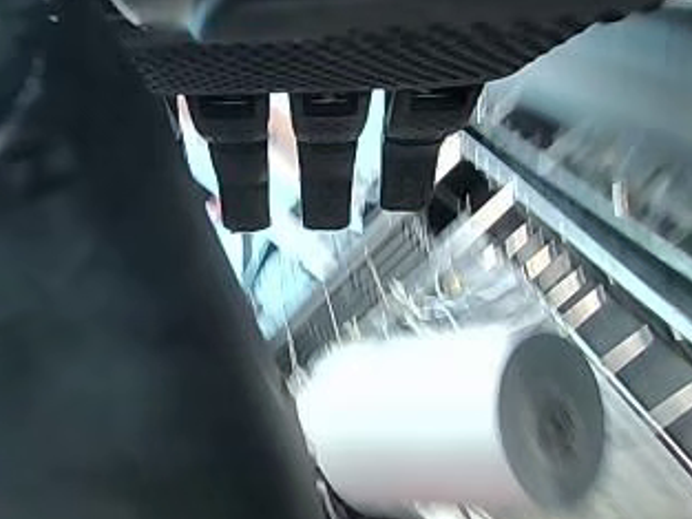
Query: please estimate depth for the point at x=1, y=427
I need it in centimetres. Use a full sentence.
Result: The camera is separated from the point at x=1, y=427 by 5.7 centimetres.
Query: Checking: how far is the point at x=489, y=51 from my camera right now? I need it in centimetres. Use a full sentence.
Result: The camera sees the point at x=489, y=51 at a depth of 7.3 centimetres.
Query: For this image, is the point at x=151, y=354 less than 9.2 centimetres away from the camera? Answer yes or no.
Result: yes
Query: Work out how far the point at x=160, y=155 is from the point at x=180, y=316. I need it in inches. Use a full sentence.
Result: The segment joining the point at x=160, y=155 and the point at x=180, y=316 has a length of 0.6 inches.
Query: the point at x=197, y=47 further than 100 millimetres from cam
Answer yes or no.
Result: no
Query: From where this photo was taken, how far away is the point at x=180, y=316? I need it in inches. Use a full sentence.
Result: Measured from the camera, the point at x=180, y=316 is 2.4 inches away.
